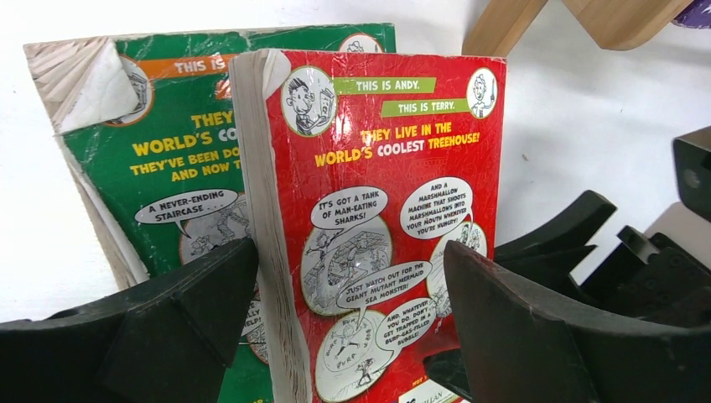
Does the red cover at column 386, row 119 lie closer than 3 in to the tips of the claw? -> yes
